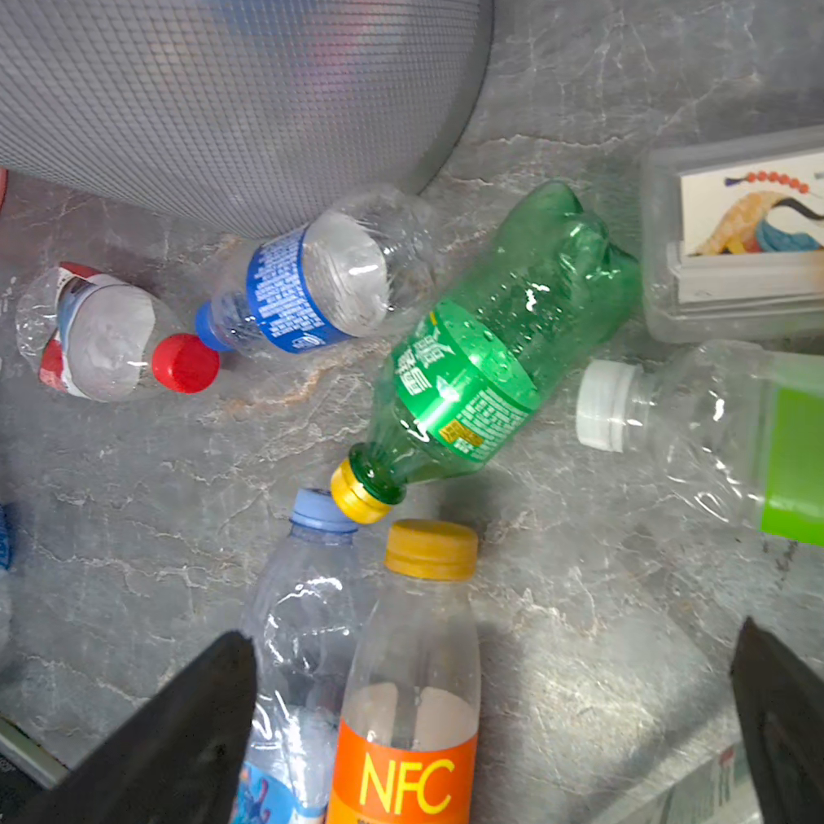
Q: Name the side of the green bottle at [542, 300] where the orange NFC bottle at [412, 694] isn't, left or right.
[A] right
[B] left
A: [A] right
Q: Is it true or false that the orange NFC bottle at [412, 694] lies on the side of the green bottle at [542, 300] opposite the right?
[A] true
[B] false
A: [A] true
